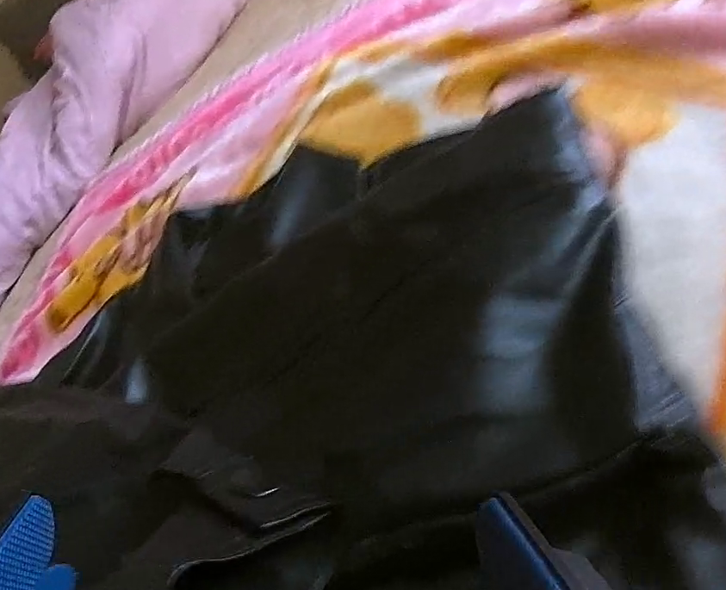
Point <470, 309> is how far from the camera? Answer in a sentence.
Point <470, 309> has a depth from the camera of 19.3 cm.
Where along the depth axis is point <454, 570>, counting from the camera? Answer in a sentence.
Along the camera's viewing axis, point <454, 570> is 16.2 cm out.
What distance is point <560, 571> from the camera at? Answer in a sentence.
The camera sees point <560, 571> at a depth of 8.0 cm.
Depth-wise, point <63, 62> or point <480, 92>: which comes first? Answer in a sentence.
Between point <480, 92> and point <63, 62>, the nearer to the camera turns out to be point <480, 92>.
What depth would a depth sensor at the camera report for point <527, 46>? Answer in a sentence.
The distance between the lens and point <527, 46> is 33.7 cm.
what is distance of point <75, 7> to the camera
Answer in a sentence.
The z-distance from the camera to point <75, 7> is 84.3 cm.
What distance separates point <454, 570> from point <480, 92>? Answer in a sentence.
From point <454, 570> to point <480, 92> it is 29.6 cm.
